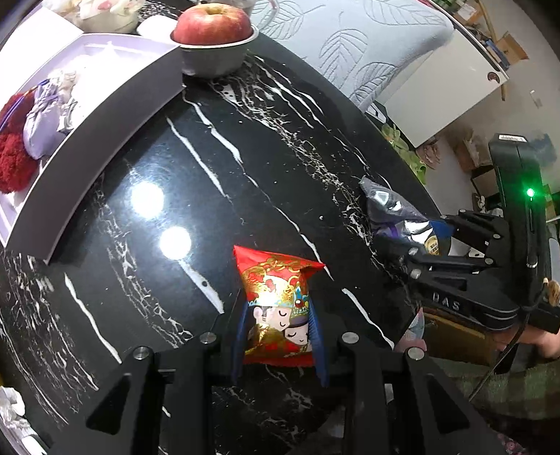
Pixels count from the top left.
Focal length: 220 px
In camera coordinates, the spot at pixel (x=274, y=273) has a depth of 10.5 cm.
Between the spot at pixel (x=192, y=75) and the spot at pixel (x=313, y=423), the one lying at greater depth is the spot at pixel (x=192, y=75).
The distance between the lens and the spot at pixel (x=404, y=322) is 18.8 cm.
